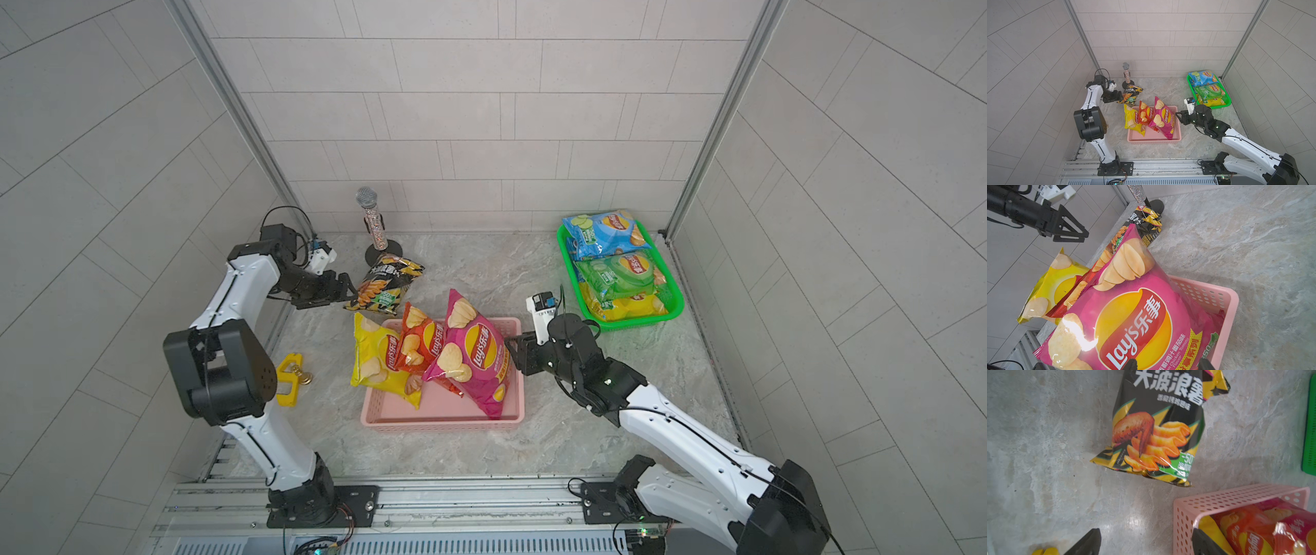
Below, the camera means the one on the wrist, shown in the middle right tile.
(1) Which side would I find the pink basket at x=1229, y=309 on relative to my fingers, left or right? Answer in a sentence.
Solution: To line up with the pink basket at x=1229, y=309, the gripper must shift right.
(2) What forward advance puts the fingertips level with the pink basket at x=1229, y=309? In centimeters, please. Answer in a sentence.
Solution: Ignoring sideways offset, the pink basket at x=1229, y=309 is ahead of the fingertips along the gripper's axis by 10.3 centimeters.
